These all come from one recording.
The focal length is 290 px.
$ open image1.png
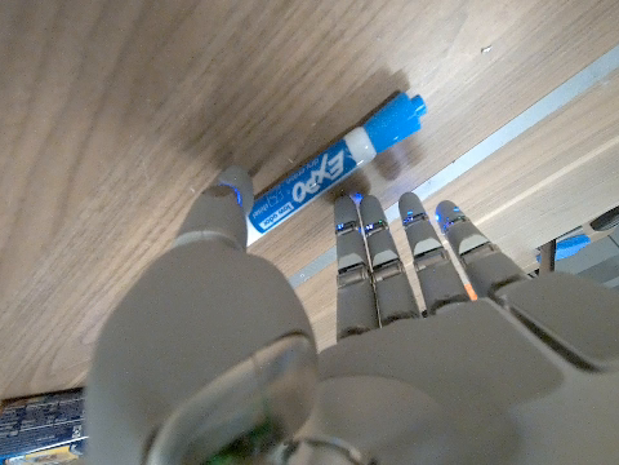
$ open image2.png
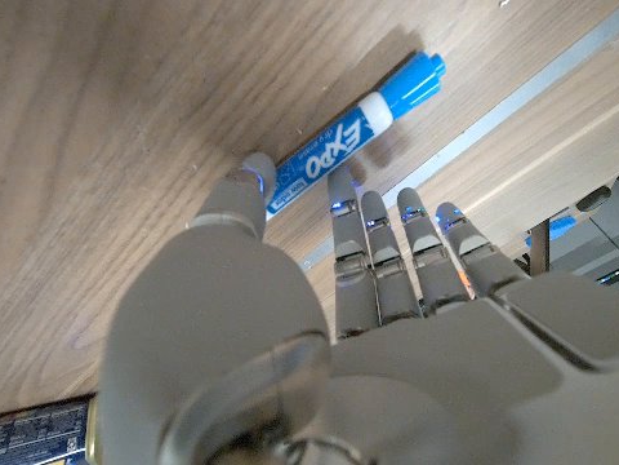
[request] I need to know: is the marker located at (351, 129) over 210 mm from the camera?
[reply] No.
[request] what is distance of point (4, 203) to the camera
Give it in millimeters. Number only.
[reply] 114
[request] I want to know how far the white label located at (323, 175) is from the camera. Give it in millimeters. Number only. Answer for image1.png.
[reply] 140
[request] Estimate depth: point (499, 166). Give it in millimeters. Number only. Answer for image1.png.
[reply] 189
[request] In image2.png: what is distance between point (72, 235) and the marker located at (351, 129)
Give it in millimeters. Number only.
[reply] 130
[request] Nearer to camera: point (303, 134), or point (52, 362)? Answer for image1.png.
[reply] point (303, 134)
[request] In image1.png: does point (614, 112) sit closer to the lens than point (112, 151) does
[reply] No.
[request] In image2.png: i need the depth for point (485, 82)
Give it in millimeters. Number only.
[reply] 146
